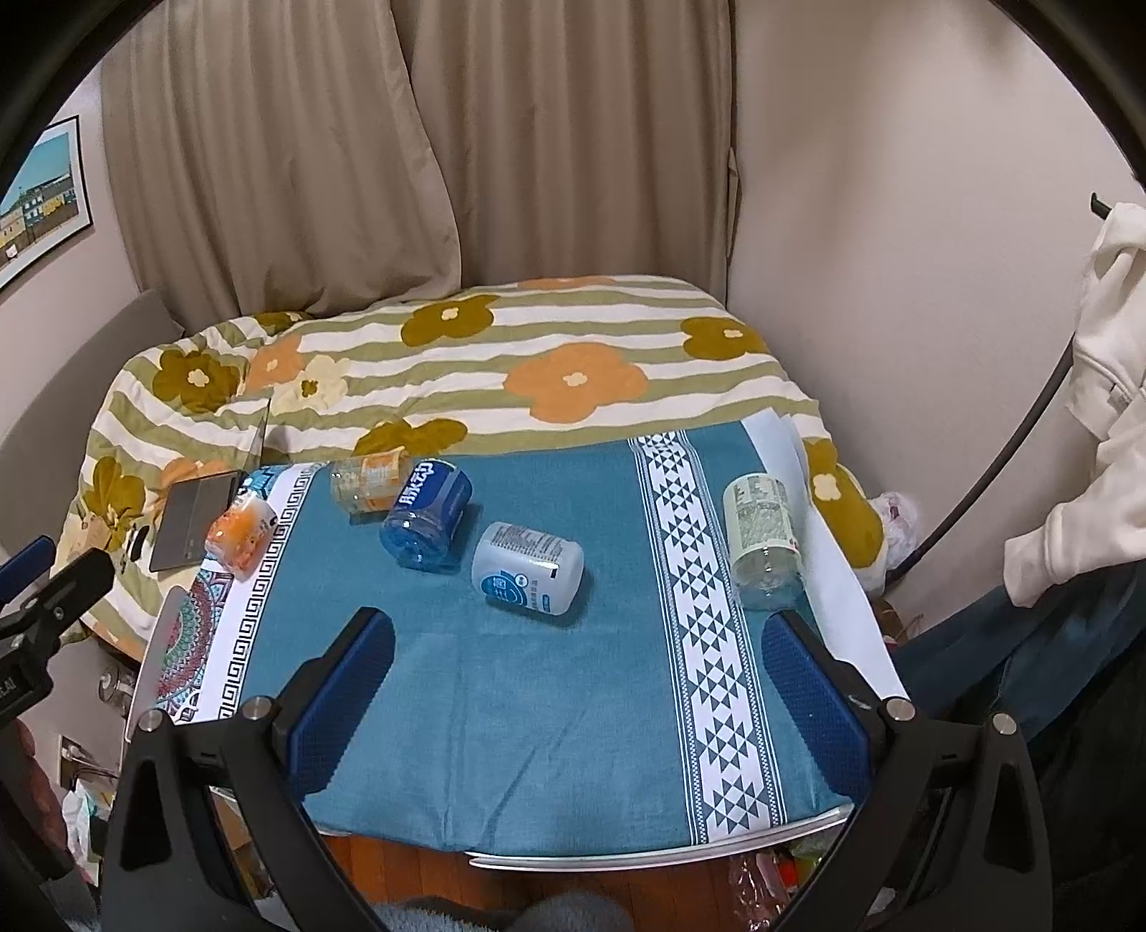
Input: What is the true 3D distance from the pale green cup at pixel (x=763, y=542) to the teal cloth at pixel (x=538, y=717)?
Output: roughly 8.8 inches
Input: Is it the blue cup at pixel (x=425, y=513) or the teal cloth at pixel (x=538, y=717) that's farther from the camera?
Output: the blue cup
Input: For the log: distance between the orange label at pixel (x=387, y=469) and the orange cup at pixel (x=241, y=535)?
Output: roughly 7.4 inches
Input: I'd like the real length of the blue cup at pixel (x=425, y=513), please.
Output: roughly 4.2 inches
